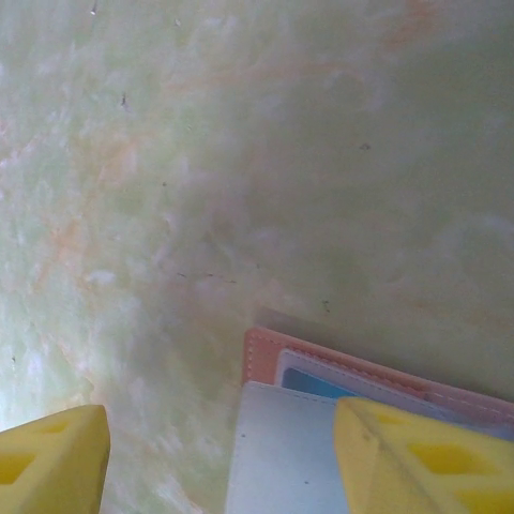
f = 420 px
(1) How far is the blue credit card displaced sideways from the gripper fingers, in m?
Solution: right 0.025 m
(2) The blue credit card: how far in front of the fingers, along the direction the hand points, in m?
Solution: about 0.036 m
